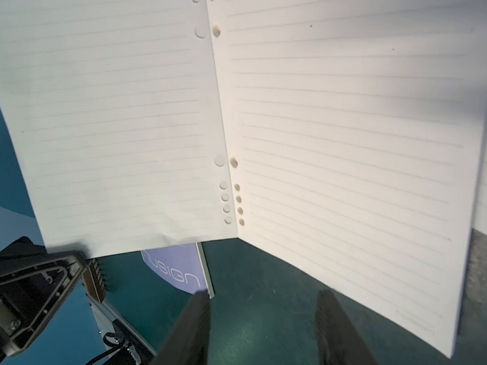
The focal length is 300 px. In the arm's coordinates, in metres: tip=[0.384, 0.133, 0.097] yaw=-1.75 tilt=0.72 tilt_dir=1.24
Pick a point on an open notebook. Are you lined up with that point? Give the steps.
Open notebook: at (336, 100)
Going straight down, the gripper lands at: (256, 318)
Gap right in the image ≈ -0.021 m, ignoring height (the point only appears right of the landing spot because of the viewpoint)
Gap up in the image ≈ 0.049 m
Image right, in the arm's axes = (cos(yaw), sin(yaw)) = (cos(-1.75), sin(-1.75)) = (-0.178, -0.984)
Image up, in the arm's axes = (-sin(yaw), cos(yaw)) = (0.984, -0.178)
Move = gap right * image right + gap up * image up = -0.021 * (-0.178, -0.984) + 0.049 * (0.984, -0.178) = (0.052, 0.012) m
New position = tip + move = (0.384, 0.133) + (0.052, 0.012) = (0.436, 0.145) m
Length of the move = sqrt(0.052^2 + 0.012^2) = 0.053 m
Lined up (within 0.02 m)? 0.053 >= 0.02, so no
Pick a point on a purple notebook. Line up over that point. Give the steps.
Purple notebook: at (175, 268)
Going straight down, the gripper lands at: (256, 318)
Gap right in the image ≈ -0.191 m
Gap up in the image ≈ -0.150 m, ignoring height (the point only appears above the landing spot because of the viewpoint)
Image right, in the arm's axes = (cos(yaw), sin(yaw)) = (cos(-1.75), sin(-1.75)) = (-0.178, -0.984)
Image up, in the arm's axes = (-sin(yaw), cos(yaw)) = (0.984, -0.178)
Move = gap right * image right + gap up * image up = -0.191 * (-0.178, -0.984) + (-0.150) * (0.984, -0.178) = (-0.114, 0.215) m
New position = tip + move = (0.384, 0.133) + (-0.114, 0.215) = (0.270, 0.348) m
Length of the move = sqrt((-0.114)^2 + 0.215^2) = 0.243 m
Lined up before the move (within 0.02 m)? 0.243 >= 0.02, so no
